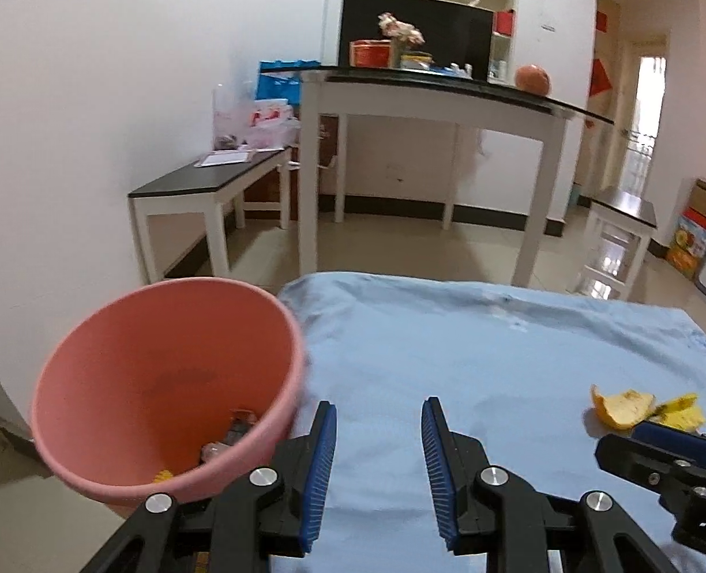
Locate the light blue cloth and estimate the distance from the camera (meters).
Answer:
(493, 354), 0.290 meters

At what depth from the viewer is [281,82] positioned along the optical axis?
1.63 metres

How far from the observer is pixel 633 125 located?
2.37 metres

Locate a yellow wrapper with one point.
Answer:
(679,408)

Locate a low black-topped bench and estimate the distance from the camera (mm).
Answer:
(203, 183), 945 mm

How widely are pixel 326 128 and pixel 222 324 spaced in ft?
5.37

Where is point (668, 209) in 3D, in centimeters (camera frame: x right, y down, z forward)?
(239.6, -67.6, 188.1)

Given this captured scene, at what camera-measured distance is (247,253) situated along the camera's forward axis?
61.93 inches

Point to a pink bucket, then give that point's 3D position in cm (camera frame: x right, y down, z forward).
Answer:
[158,377], at (-20.8, 9.1, 32.8)

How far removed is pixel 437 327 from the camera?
32.0cm

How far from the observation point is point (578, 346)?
0.981 ft

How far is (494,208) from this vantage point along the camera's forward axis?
2.00 m

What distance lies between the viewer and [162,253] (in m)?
1.15

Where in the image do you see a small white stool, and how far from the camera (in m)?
(623,226), 1.130 m

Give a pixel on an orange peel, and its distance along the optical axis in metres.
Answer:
[623,408], 0.213 metres

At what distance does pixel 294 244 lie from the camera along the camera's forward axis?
166.5 cm

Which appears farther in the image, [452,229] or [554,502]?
[452,229]

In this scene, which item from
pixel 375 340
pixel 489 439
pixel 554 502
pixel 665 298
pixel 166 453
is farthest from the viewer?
pixel 665 298

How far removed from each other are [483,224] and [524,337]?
1904mm

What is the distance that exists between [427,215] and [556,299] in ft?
5.79

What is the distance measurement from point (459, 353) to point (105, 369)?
329mm

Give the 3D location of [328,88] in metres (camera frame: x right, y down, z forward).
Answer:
(-0.061, -0.447, 0.711)

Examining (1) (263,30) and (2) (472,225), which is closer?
(1) (263,30)
